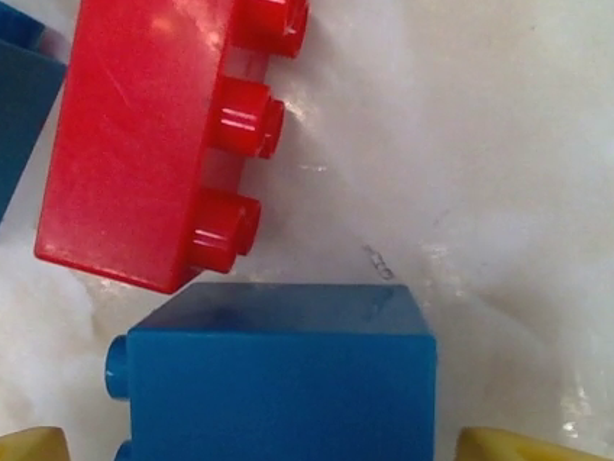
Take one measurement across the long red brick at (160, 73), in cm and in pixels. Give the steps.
True size ≈ 2.5 cm
Endpoints: (71, 57), (270, 94)
Size in pixels = √((270 − 71)² + (94 − 57)²) = 202 px
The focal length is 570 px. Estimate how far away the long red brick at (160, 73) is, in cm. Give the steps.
Distance = focal length × true size ÷ size in pixels = 570 × 2.5 ÷ 202 = 7.1 cm
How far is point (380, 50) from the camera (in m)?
0.093
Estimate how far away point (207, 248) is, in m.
0.073
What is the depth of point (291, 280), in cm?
10.0
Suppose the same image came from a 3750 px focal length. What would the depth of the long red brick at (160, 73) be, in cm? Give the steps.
Distance = focal length × true size ÷ size in pixels = 3750 × 2.5 ÷ 202 = 46.4 cm
